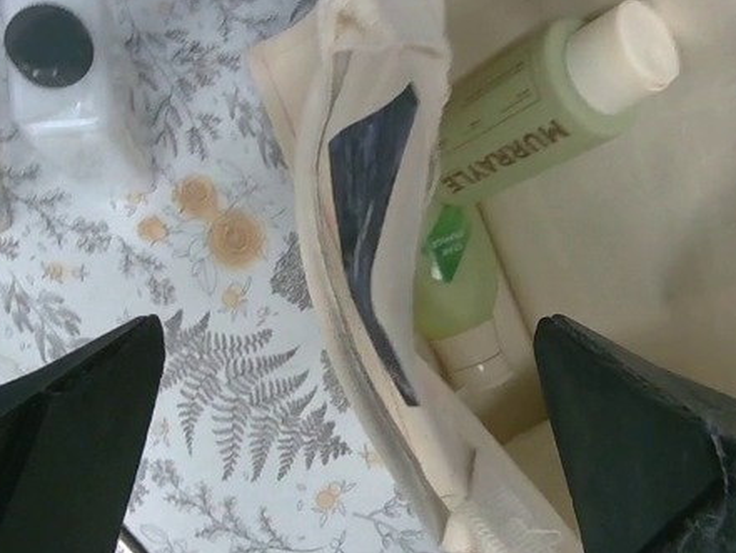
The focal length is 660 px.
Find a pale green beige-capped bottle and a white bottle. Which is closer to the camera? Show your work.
Pale green beige-capped bottle: pixel (553, 96), depth ≈ 34.2 cm
White bottle: pixel (74, 99), depth ≈ 29.8 cm
Comparison: 29.8 < 34.2
Closer to the camera: white bottle
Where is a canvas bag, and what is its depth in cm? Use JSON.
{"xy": [708, 238], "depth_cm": 36.4}
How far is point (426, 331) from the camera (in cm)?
43.0
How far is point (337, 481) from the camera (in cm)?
45.9
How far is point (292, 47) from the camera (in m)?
0.470
